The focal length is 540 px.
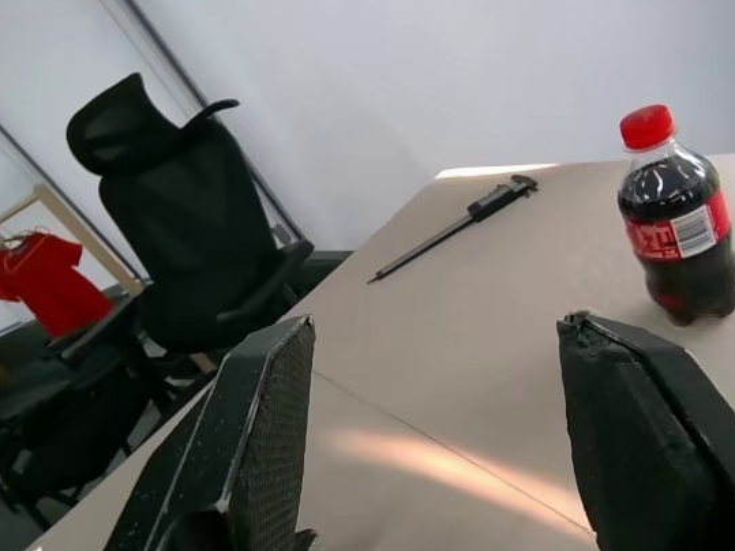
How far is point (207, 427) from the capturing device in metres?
0.07

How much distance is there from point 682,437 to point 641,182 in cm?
30.7

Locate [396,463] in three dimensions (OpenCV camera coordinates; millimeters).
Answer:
(22, 144, 408)

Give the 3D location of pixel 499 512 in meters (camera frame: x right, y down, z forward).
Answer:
(0.082, 0.147, 0.326)

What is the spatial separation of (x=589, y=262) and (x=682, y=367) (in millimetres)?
429

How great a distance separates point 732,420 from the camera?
0.06 metres

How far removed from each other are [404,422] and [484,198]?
334mm

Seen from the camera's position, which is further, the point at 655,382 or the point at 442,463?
the point at 442,463

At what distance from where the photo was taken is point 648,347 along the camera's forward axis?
0.07 metres

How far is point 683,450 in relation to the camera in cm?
6.0

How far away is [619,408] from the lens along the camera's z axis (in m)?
0.07

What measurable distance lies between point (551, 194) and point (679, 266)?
293 millimetres

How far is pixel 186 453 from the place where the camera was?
0.207ft

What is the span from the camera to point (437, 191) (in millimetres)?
787

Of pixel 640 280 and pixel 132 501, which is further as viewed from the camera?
pixel 640 280

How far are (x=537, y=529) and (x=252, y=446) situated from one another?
0.29 metres

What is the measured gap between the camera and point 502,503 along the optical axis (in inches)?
13.01

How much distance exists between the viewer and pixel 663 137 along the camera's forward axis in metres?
0.31

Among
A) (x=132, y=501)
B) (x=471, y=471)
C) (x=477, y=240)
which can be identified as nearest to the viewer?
(x=132, y=501)

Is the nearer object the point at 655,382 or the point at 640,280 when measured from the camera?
the point at 655,382

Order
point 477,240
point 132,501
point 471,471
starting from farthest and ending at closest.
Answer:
point 477,240 → point 471,471 → point 132,501

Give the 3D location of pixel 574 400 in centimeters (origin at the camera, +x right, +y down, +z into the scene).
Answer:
(3.6, 2.1, 9.0)
